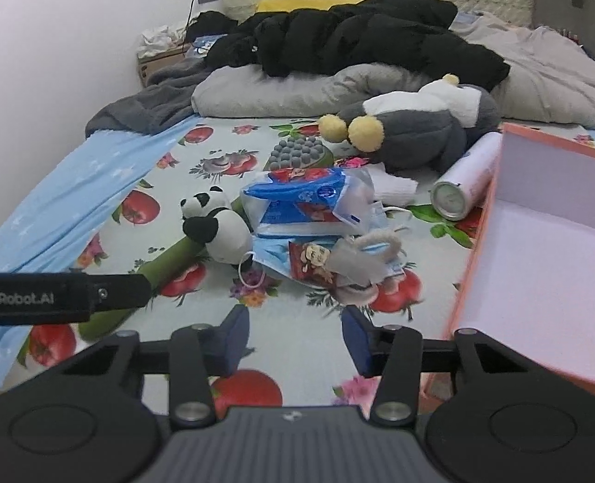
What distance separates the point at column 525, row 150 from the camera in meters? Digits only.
0.370
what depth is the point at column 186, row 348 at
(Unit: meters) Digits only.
0.092
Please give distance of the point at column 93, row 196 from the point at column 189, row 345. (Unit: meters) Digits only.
0.640
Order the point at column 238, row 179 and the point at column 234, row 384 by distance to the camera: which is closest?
point at column 234, row 384
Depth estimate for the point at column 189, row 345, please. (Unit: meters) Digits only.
0.094
